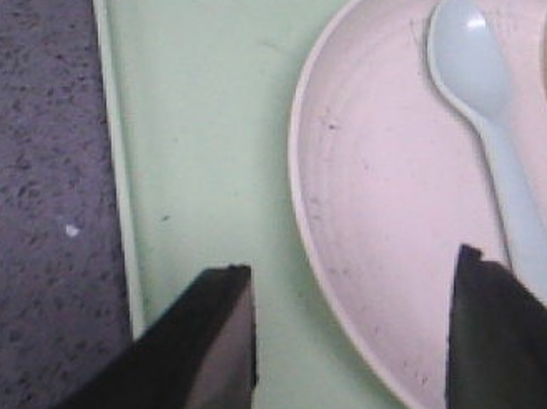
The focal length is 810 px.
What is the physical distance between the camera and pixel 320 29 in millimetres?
300

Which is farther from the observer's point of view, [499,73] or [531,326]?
[499,73]

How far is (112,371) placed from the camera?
8.9cm

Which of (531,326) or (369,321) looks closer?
(531,326)

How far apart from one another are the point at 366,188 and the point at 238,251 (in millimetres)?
49

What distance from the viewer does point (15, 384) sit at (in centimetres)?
23.0

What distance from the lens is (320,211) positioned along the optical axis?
0.849ft

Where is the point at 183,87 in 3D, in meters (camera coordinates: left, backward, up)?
(0.030, -0.276, 0.039)

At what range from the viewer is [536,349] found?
0.09 metres

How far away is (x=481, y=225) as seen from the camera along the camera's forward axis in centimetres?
27.7

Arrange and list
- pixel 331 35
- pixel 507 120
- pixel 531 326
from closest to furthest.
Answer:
pixel 531 326 < pixel 331 35 < pixel 507 120

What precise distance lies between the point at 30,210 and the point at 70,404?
17.5 centimetres

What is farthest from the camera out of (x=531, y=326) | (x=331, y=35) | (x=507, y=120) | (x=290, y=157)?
(x=507, y=120)

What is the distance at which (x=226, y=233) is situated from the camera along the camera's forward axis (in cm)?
25.9

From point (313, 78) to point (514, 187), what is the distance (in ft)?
0.27

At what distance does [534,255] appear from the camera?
269 mm

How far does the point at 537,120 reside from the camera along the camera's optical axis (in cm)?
30.2

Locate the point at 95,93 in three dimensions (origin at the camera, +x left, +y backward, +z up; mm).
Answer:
(57, -269, 36)

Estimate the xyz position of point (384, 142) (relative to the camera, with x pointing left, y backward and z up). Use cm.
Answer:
(-3.9, -28.2, 2.2)

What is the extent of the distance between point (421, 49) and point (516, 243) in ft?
0.27

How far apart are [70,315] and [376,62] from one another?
0.439 feet

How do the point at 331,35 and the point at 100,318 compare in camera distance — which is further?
the point at 331,35

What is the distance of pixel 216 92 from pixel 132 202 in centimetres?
5.3
